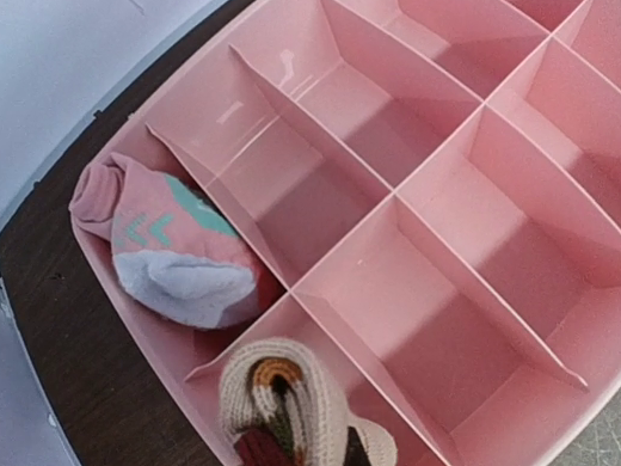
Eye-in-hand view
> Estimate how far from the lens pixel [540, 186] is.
approximately 17.1 cm
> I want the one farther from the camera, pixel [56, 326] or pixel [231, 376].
pixel [56, 326]
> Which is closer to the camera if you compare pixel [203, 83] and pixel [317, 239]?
pixel [203, 83]
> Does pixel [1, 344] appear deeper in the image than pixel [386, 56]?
yes
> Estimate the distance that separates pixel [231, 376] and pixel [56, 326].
approximately 27.3 cm
